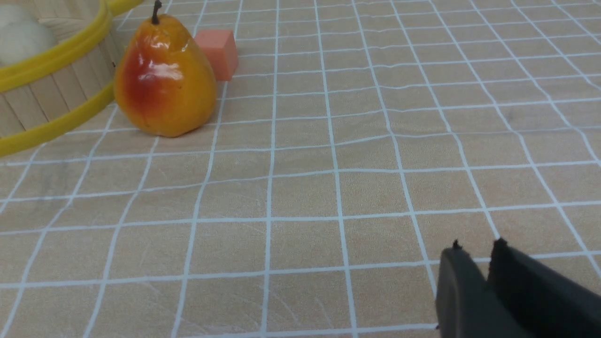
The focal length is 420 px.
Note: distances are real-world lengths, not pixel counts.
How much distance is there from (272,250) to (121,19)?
43.3 cm

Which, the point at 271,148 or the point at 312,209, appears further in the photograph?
the point at 271,148

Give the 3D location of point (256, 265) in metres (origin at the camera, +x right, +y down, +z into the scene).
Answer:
(-0.032, 0.055, 0.260)

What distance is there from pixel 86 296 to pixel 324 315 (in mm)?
140

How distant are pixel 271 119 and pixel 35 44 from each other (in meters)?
0.22

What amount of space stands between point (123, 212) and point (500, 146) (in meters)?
0.28

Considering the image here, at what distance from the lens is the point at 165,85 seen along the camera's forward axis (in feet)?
1.06

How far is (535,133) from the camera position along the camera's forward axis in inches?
13.21

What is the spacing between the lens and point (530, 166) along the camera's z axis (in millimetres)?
310

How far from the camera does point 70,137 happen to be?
371 mm

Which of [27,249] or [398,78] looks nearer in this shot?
[27,249]

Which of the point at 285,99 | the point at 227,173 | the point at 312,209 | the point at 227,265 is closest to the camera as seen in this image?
the point at 227,265

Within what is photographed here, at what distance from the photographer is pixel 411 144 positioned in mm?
333

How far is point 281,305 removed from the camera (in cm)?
24.1

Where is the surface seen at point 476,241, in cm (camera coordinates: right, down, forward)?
(10.4, 4.0, 26.6)

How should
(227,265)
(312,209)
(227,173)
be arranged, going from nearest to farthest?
(227,265), (312,209), (227,173)

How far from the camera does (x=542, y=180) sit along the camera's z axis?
0.30 m

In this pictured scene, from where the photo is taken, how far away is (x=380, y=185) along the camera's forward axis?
0.30 m

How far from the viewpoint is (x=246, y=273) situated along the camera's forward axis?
25.7cm

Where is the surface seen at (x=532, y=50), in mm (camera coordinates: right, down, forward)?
(223, -126, 429)

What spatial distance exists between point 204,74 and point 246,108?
0.06m

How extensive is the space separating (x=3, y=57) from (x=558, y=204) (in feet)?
1.53
